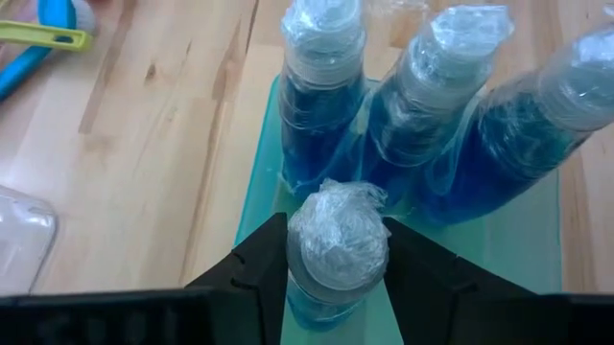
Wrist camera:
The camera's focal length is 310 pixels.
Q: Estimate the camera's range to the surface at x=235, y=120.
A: About 0.303m
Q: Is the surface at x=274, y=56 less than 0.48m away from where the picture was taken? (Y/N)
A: Y
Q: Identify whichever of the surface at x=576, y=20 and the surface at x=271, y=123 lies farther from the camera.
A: The surface at x=576, y=20
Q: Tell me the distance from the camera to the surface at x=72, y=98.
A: About 0.302m
